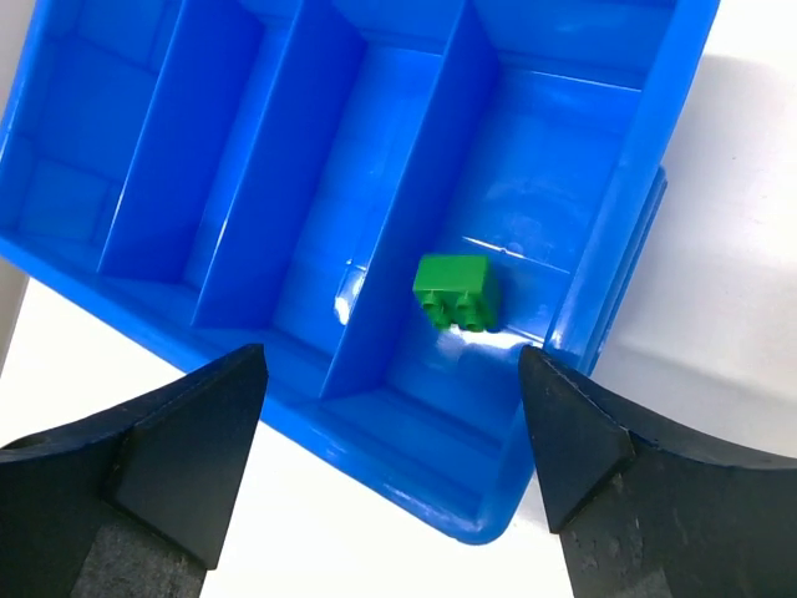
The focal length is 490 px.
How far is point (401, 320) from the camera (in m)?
0.244
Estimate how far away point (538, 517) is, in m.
0.226
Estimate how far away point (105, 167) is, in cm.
33.2
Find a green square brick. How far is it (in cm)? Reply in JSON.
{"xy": [455, 287], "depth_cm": 20.7}
